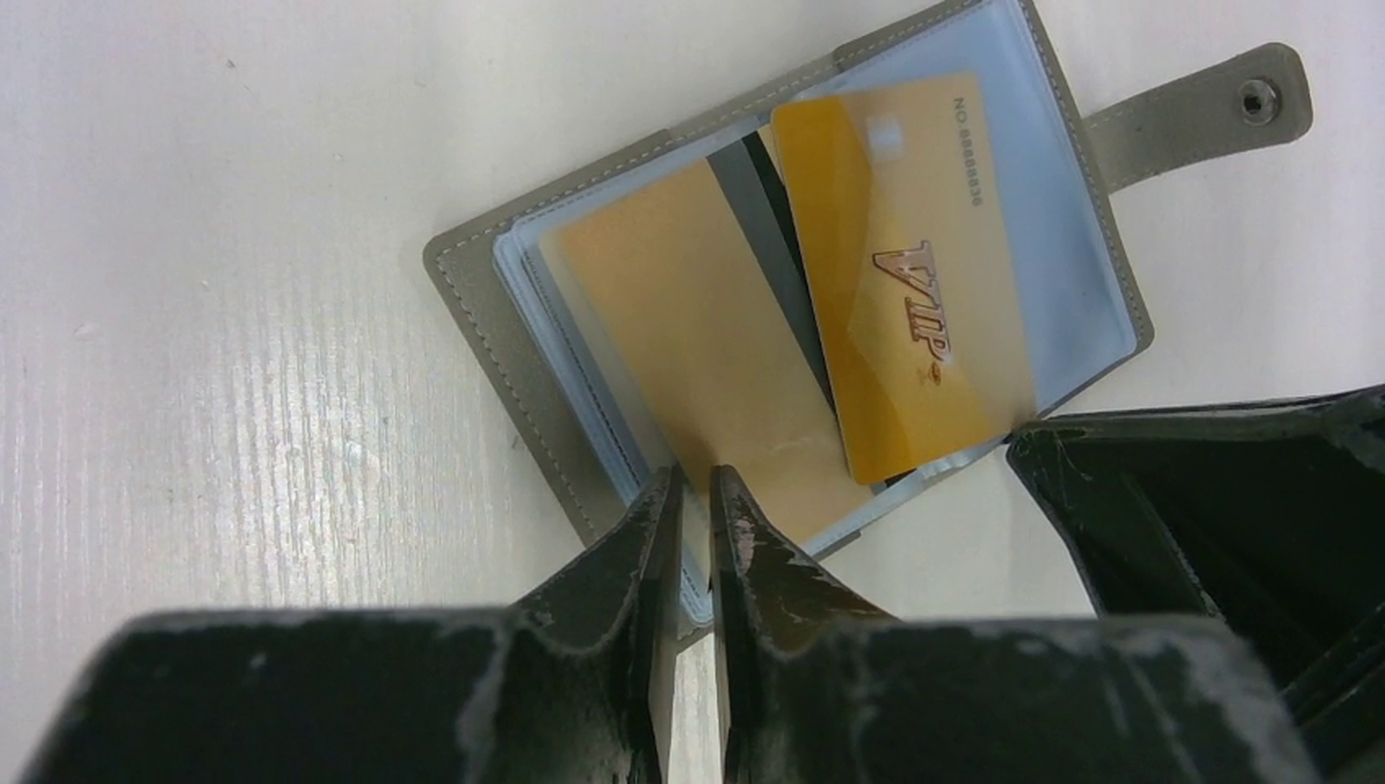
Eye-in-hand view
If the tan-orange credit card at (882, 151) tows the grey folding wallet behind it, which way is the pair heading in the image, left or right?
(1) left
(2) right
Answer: 1
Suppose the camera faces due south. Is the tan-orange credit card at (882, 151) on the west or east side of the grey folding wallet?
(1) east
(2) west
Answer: 1
